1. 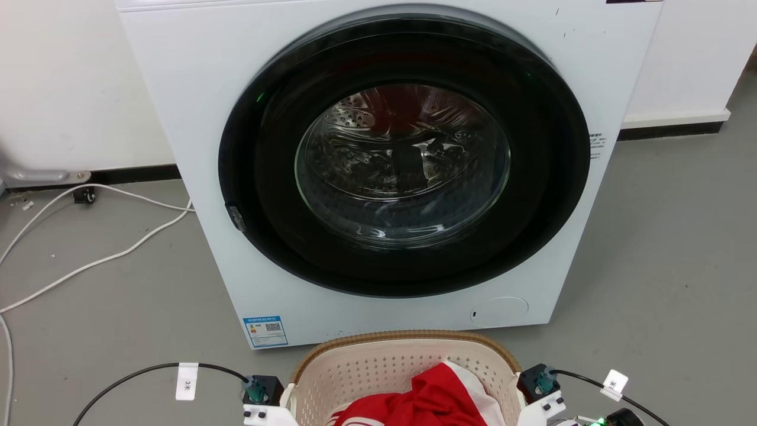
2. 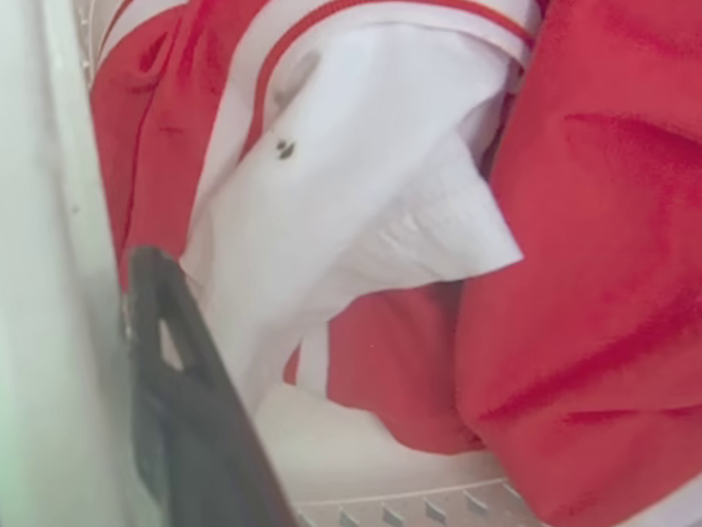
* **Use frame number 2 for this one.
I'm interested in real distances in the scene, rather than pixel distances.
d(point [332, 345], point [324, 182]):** 0.07 meters
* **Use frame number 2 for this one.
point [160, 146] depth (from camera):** 0.21 meters
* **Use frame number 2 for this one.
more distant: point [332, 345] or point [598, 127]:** point [332, 345]
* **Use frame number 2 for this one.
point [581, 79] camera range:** 0.20 meters
